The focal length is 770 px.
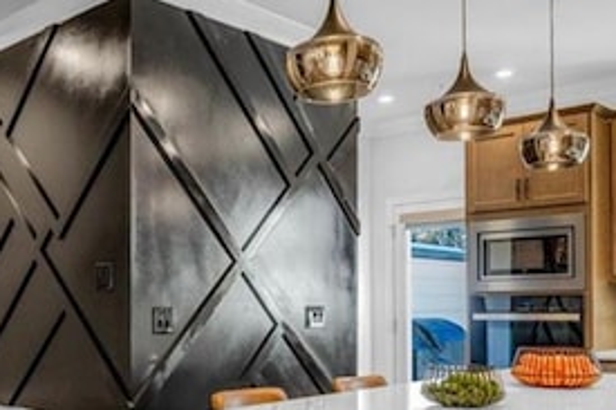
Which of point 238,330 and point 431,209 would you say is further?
point 431,209

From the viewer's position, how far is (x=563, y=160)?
3418 millimetres

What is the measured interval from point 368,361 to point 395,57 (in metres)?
2.83

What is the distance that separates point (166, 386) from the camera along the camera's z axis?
3.63 meters

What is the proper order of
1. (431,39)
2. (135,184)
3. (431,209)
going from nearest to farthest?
(135,184) → (431,39) → (431,209)

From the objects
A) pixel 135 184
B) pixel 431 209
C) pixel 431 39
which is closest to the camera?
pixel 135 184

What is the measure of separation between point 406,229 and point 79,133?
3531 mm

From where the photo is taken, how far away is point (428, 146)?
662 centimetres

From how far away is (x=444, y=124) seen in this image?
2988 millimetres

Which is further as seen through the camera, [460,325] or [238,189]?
[460,325]

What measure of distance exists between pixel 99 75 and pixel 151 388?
5.08 ft

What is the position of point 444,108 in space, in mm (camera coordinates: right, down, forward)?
(513, -355, 2968)

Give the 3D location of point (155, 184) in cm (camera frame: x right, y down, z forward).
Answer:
(-73, -9, 371)

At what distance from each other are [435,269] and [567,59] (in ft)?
7.76

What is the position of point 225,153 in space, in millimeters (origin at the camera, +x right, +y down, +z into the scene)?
(-436, -262, 4098)

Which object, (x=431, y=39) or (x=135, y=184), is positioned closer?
(x=135, y=184)

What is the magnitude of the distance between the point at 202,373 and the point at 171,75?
4.88 ft

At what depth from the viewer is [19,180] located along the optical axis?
14.1ft

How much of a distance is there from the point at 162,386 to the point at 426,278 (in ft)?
12.1

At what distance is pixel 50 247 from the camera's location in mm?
4035

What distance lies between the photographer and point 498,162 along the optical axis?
552 cm

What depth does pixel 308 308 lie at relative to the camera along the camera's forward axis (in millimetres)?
4463

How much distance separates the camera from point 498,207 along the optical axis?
546cm
